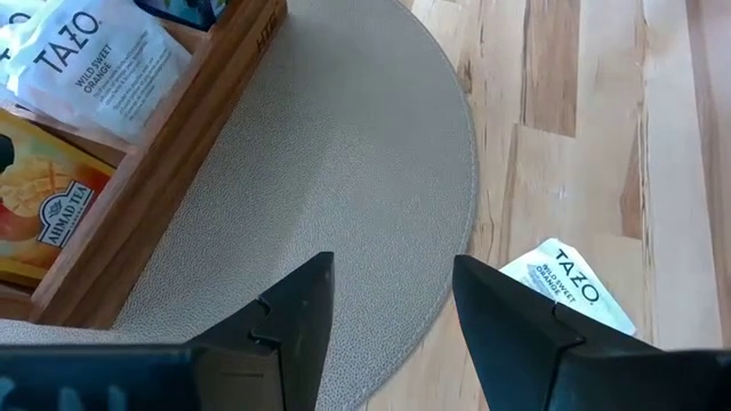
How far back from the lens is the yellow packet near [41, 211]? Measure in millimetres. Close to 170 mm.
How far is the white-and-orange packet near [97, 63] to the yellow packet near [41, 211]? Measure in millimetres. approx 75 mm
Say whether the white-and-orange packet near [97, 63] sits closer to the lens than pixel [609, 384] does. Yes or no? no
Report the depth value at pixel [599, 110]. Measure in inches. 10.2 in.
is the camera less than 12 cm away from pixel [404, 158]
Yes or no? no
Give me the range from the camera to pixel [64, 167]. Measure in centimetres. Looks like 17.8 cm.
